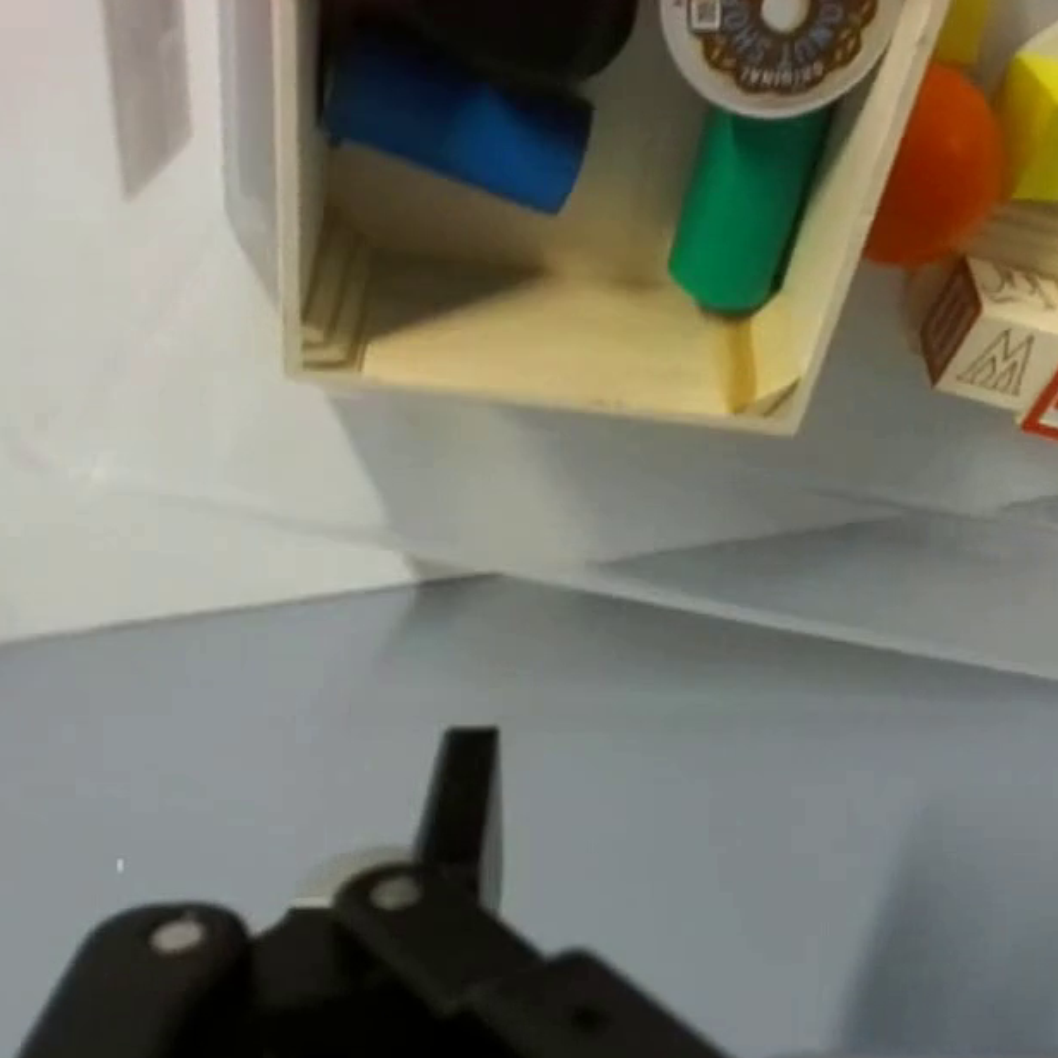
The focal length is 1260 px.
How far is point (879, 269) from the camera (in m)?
0.379
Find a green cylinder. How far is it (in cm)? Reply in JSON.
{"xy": [757, 157], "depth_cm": 25.6}
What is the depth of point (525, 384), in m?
0.255
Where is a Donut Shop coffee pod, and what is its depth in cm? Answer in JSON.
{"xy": [773, 54], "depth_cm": 21.8}
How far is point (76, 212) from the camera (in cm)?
39.1
